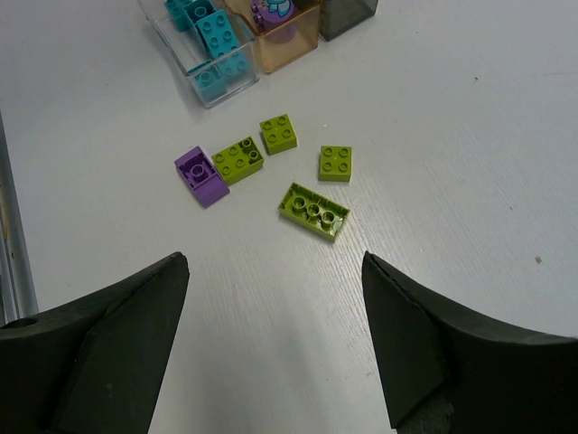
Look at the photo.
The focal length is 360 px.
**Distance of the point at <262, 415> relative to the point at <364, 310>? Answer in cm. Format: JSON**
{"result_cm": 13}

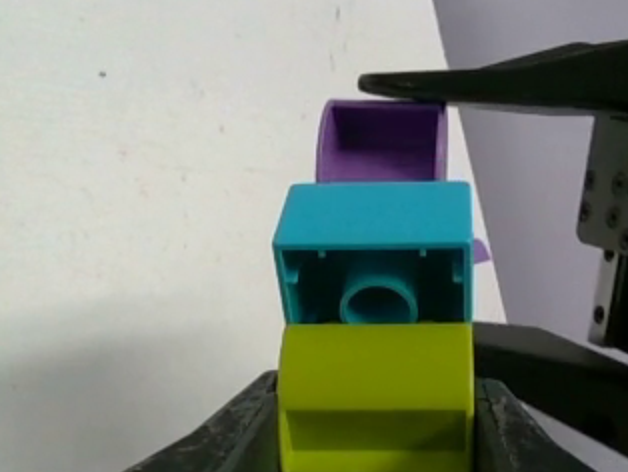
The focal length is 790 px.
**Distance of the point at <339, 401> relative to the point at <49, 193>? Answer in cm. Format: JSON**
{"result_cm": 29}

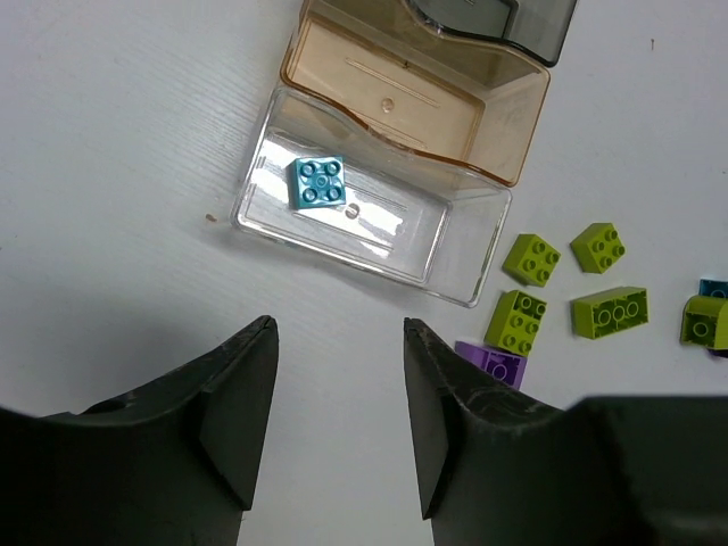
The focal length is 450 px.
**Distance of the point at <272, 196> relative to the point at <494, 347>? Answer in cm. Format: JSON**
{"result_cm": 21}

